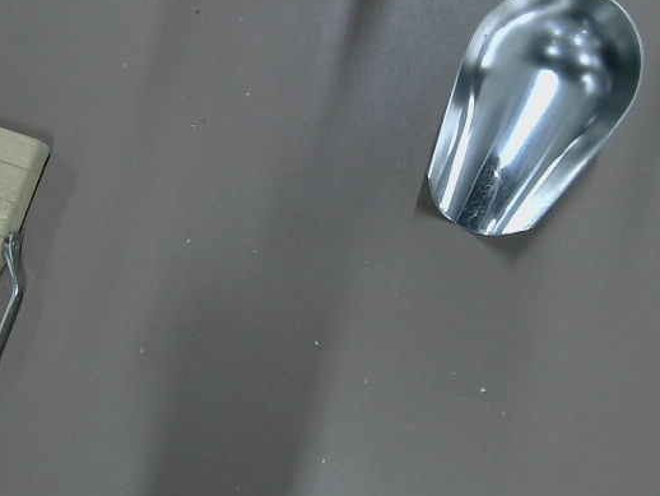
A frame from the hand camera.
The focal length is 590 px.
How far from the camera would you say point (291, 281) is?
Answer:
36.9 cm
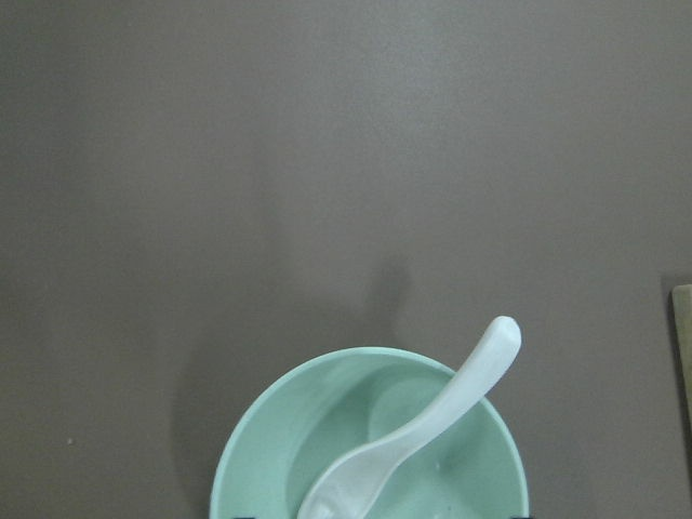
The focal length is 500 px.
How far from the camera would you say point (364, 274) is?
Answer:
27.9 cm
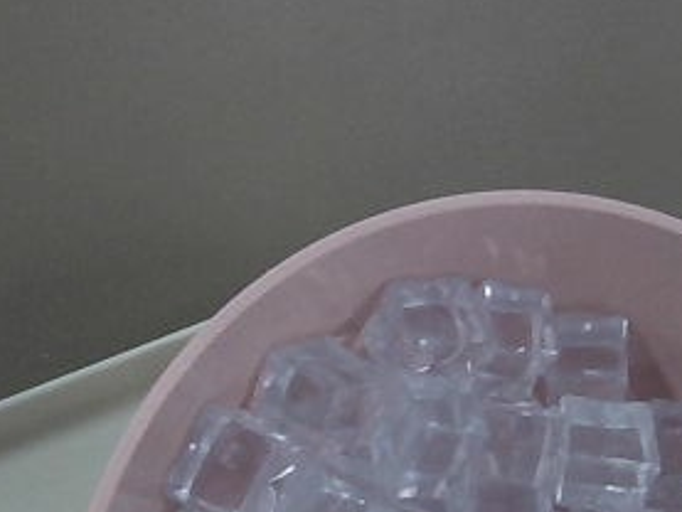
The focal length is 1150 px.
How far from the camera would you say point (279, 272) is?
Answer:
24.3 cm
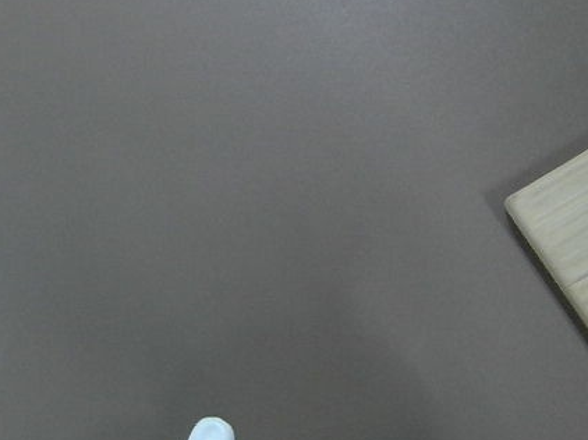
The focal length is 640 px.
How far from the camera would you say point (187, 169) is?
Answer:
31.4 cm
